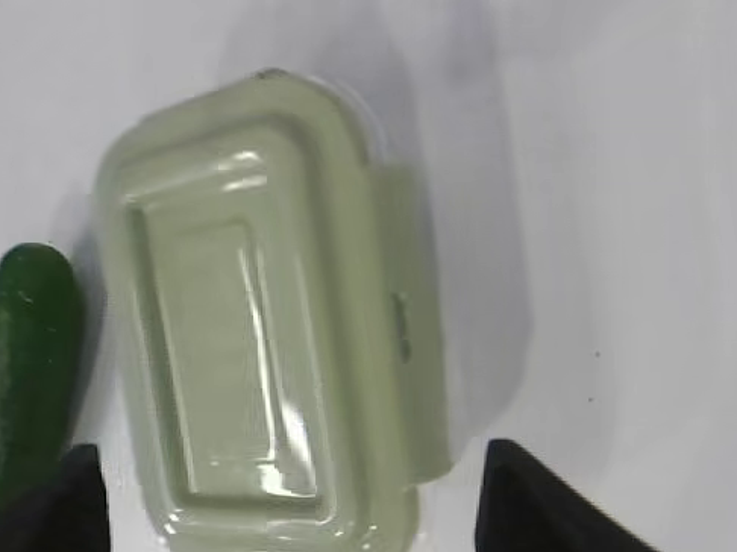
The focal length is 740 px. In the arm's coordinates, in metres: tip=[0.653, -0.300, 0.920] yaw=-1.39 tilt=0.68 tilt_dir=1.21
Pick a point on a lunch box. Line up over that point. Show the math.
Lunch box: at (269, 325)
Where the gripper would land: (523, 381)
Gap right in the picture ~ -0.059 m
Gap up in the picture ~ 0.019 m
Picture right, in the arm's axes = (cos(yaw), sin(yaw)) = (cos(-1.39), sin(-1.39)) = (0.180, -0.984)
Picture up, in the arm's axes = (-sin(yaw), cos(yaw)) = (0.984, 0.180)
Move = gap right * picture right + gap up * picture up = -0.059 * (0.180, -0.984) + 0.019 * (0.984, 0.180) = (0.008, 0.061) m
Target = tip + move = (0.653, -0.300) + (0.008, 0.061) = (0.661, -0.239) m
Distance to move = sqrt(0.008**2 + 0.061**2) = 0.062 m
Lined up already (within 0.02 m)? 0.062 >= 0.02, so no
